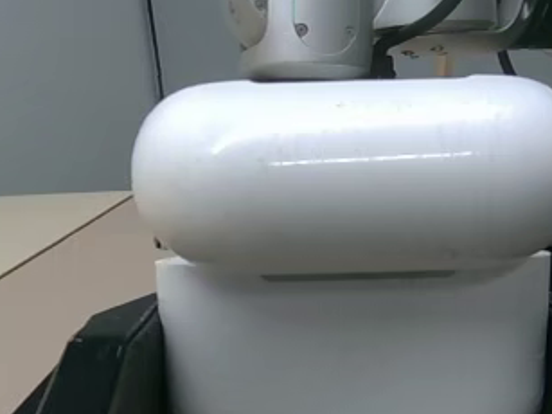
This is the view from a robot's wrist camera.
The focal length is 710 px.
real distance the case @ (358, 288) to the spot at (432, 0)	216 mm
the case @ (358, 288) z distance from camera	85 mm
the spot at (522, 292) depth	84 mm
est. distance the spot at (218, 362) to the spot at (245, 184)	24 mm
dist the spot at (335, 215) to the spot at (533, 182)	21 mm
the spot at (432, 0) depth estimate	276 mm
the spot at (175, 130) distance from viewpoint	77 mm
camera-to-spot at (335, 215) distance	76 mm
